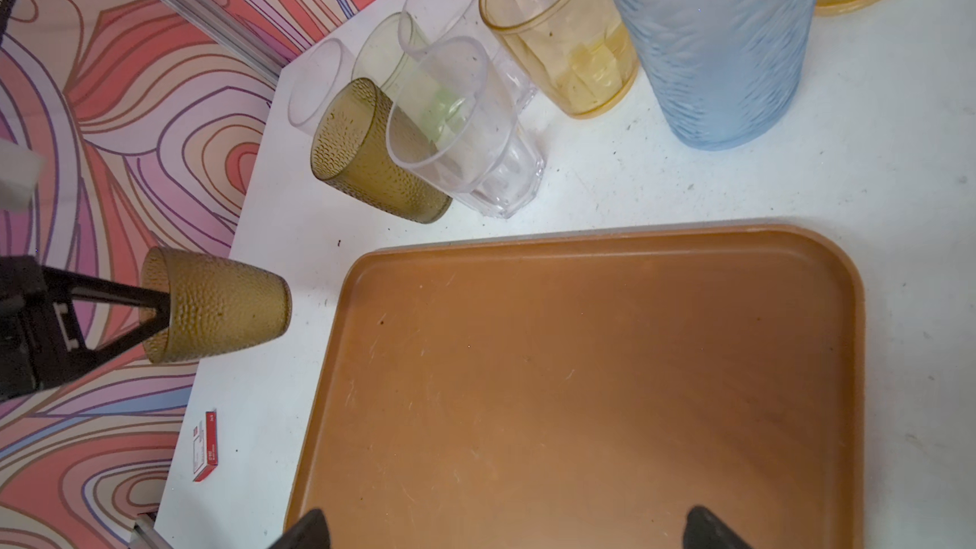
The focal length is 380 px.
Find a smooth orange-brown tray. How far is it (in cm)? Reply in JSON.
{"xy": [562, 389], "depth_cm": 23.5}
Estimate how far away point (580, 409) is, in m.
0.226
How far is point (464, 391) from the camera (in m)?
0.276
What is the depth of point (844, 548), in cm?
15.0
